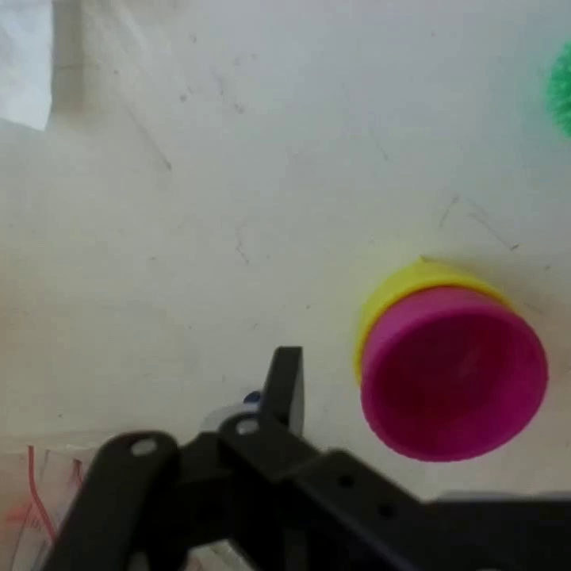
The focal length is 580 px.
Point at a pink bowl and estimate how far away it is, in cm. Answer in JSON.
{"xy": [457, 377], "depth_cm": 21.1}
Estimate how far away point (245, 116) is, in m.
0.19
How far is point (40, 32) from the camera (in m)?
0.17
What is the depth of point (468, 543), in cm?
7.5
